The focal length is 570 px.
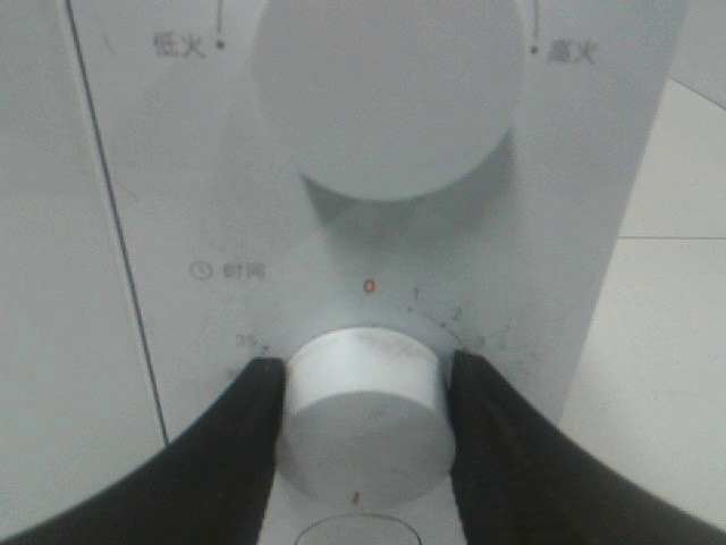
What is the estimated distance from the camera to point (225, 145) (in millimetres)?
96

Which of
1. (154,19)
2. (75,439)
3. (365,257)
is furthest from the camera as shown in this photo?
(75,439)

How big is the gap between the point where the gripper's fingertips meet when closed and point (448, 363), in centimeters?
2.0

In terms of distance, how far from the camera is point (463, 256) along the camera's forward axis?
10.9 centimetres

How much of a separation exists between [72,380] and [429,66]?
0.101m

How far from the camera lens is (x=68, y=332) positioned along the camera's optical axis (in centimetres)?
11.6

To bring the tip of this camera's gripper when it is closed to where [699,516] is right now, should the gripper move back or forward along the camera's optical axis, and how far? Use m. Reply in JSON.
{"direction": "forward", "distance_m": 0.104}

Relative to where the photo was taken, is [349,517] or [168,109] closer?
[168,109]

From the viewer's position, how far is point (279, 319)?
11.5 cm

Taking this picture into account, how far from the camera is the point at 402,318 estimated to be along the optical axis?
0.116 meters

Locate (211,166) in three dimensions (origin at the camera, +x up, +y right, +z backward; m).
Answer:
(0.015, -0.026, -0.098)

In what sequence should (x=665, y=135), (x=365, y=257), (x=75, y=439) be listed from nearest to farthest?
(x=365, y=257) < (x=75, y=439) < (x=665, y=135)

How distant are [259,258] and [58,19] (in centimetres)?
4.9

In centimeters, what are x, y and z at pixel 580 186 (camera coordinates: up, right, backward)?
(1.1, 3.9, -10.2)

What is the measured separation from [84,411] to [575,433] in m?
0.209

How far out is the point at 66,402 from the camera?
4.97 inches

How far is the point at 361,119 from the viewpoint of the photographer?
77 millimetres

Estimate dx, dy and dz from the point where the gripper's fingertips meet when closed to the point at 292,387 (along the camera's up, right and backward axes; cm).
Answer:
(0.4, -1.4, 0.8)

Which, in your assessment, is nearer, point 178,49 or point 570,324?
point 178,49

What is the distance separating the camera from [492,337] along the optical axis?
119mm

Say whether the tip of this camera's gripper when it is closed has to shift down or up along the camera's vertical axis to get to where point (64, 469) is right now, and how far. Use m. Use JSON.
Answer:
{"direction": "down", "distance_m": 0.021}

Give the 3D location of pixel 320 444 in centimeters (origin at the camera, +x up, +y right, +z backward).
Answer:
(-3.7, -0.8, -11.0)

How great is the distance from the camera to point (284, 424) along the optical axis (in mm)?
109

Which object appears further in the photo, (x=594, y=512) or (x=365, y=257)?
(x=365, y=257)

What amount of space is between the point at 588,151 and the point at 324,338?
0.200 feet

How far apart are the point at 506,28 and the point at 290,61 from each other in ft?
0.091

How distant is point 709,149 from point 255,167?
1.958 feet
